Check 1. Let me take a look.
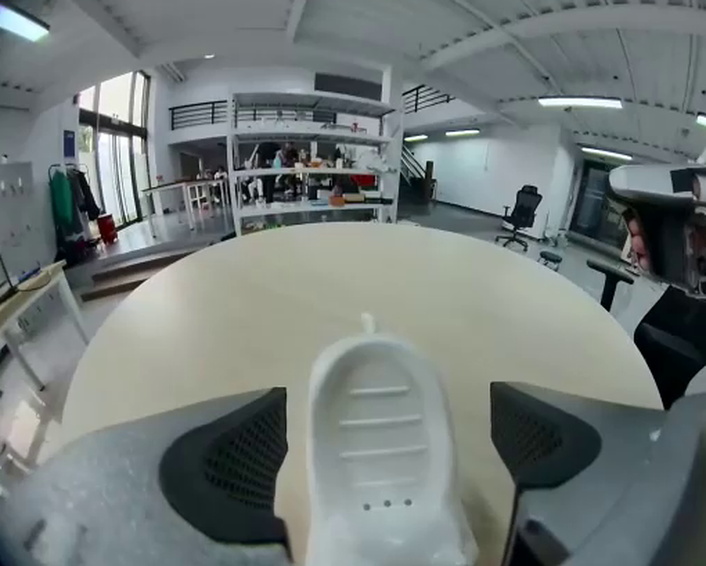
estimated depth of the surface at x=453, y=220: 418 cm
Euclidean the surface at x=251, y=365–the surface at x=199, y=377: 6 cm
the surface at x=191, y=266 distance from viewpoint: 48 cm
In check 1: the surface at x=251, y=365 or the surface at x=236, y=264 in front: the surface at x=251, y=365
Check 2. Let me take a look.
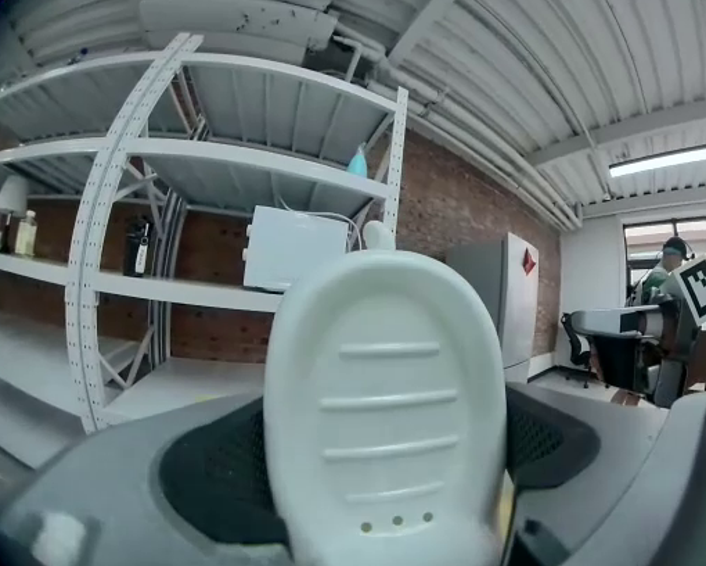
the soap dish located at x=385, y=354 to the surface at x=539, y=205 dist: 335 cm
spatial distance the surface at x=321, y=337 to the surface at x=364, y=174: 78 cm
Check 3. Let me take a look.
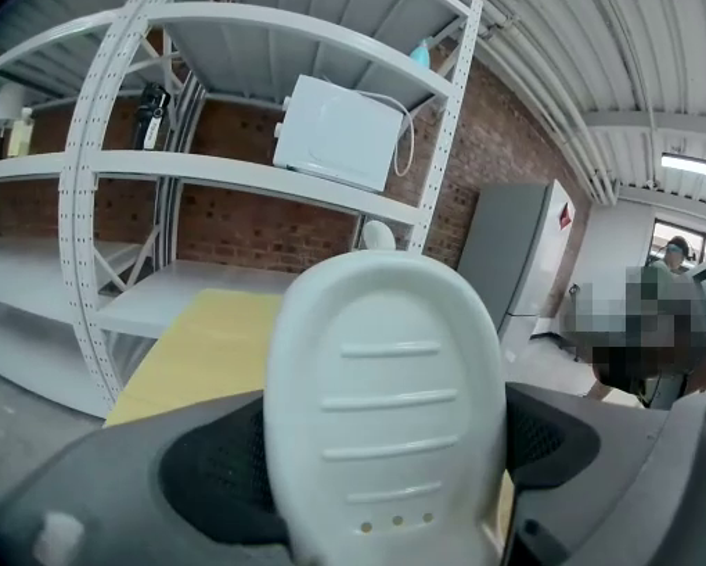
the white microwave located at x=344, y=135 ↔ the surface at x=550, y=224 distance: 122 cm
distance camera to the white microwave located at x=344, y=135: 46 cm
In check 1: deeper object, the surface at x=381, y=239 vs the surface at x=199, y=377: the surface at x=381, y=239
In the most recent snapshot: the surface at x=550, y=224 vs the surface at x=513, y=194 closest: the surface at x=550, y=224
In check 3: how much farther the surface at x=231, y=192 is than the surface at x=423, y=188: 39 cm
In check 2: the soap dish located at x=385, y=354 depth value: 7 cm
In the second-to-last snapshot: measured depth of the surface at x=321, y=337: 7 cm
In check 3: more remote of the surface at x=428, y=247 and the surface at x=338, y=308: the surface at x=428, y=247
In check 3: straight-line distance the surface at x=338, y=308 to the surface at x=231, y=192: 115 cm
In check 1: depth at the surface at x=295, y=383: 22 cm
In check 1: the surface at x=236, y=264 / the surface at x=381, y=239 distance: 42 cm
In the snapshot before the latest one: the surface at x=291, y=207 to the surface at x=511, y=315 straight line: 138 cm
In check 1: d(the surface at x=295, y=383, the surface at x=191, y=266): 46 cm
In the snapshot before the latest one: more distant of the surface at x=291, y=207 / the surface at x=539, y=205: the surface at x=539, y=205
